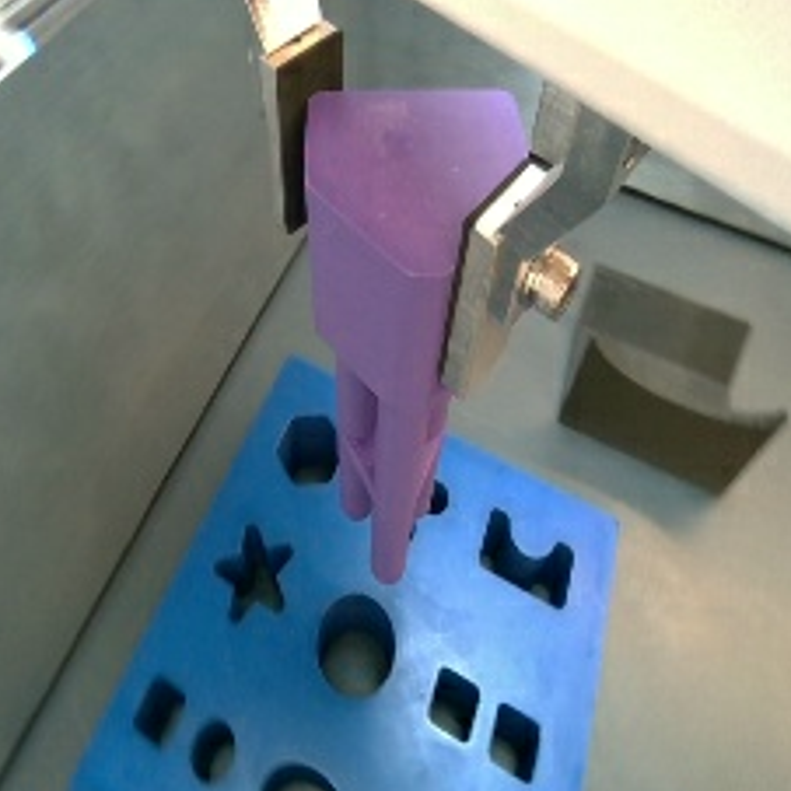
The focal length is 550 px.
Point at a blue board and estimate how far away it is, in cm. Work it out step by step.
Position in the image: (274, 670)
Edges: (175, 576), (578, 780)
Size in pixels = sqrt((578 - 175)^2 + (780 - 576)^2) = 452 px
Actual size: about 22.6 cm
Depth = focal length * actual size / size in pixels = 550 * 22.6 / 452 = 27.5 cm
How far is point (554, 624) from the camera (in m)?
0.30
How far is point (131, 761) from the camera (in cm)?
27.1
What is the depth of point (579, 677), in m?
0.29
